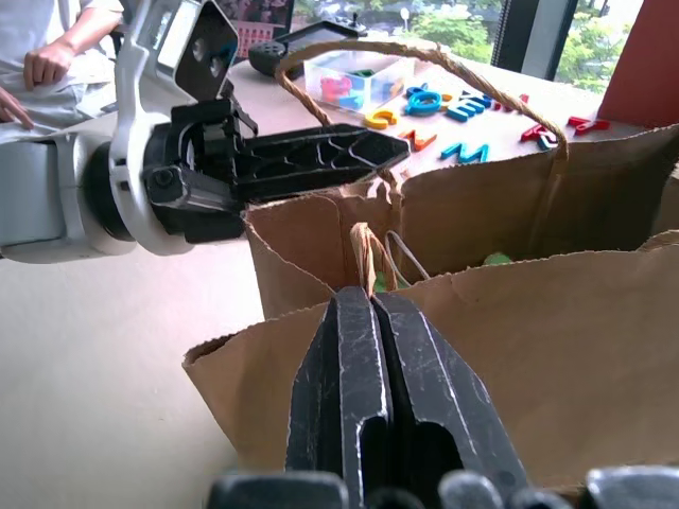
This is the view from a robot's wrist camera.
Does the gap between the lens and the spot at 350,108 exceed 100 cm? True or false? false
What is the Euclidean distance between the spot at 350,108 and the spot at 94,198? approximately 42.8 cm
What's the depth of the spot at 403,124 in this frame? approximately 53.3 cm
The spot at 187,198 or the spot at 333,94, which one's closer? the spot at 187,198
